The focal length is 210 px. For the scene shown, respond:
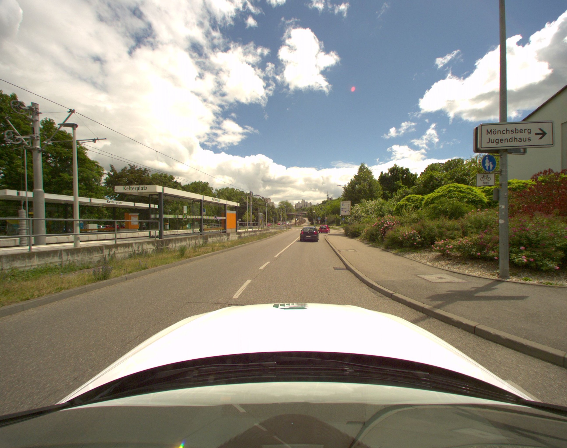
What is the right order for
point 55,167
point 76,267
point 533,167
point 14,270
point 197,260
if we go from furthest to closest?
point 55,167
point 533,167
point 197,260
point 76,267
point 14,270

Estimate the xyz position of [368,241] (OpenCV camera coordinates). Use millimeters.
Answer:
(6263, 1451, 16458)

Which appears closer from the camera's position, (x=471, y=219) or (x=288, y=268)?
(x=288, y=268)

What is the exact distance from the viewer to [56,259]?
6261 millimetres

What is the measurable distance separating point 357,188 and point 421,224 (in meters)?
20.9

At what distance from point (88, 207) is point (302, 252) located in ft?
115

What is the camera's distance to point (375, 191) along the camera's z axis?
29884mm

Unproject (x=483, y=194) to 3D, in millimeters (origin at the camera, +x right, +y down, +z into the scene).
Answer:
(13919, -1987, 15066)

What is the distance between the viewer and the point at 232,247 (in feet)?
42.9

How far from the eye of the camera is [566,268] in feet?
17.2

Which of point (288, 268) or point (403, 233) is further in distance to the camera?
point (403, 233)

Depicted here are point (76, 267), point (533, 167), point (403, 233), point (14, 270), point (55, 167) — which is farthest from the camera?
point (55, 167)

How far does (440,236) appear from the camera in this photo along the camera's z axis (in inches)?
355

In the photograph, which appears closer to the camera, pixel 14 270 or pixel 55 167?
pixel 14 270

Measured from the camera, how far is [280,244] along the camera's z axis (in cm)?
1742

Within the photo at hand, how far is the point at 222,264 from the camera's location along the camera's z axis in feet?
27.1

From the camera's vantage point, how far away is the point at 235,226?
64.7 feet

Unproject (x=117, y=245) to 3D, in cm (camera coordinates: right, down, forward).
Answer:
(-650, 85, 813)

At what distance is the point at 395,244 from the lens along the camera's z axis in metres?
11.8

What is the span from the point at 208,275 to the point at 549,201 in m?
11.4

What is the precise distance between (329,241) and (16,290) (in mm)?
16958

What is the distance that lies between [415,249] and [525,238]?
4.32 metres

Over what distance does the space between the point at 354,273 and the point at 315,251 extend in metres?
5.73
